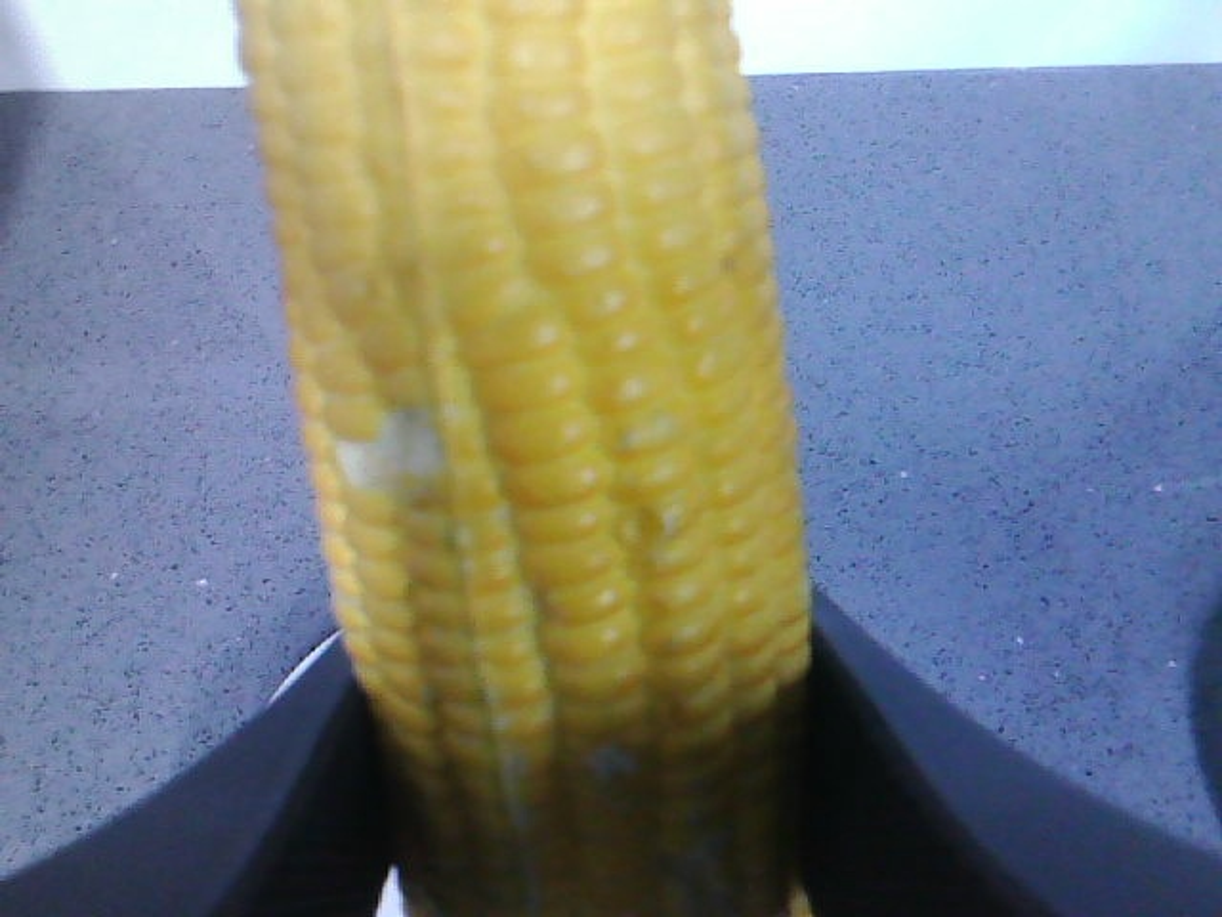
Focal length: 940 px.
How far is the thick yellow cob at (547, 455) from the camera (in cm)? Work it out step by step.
True span ≈ 4.6 cm
Opposite edges: (315, 485), (793, 424)
Span in pixels = √((793 - 315)² + (485 - 424)²) = 482 px
Depth = focal length × true span / span in pixels = 940 × 4.6 / 482 = 9.0 cm
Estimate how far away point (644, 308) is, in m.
0.083
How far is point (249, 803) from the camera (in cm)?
7.4
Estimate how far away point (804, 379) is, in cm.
45.9
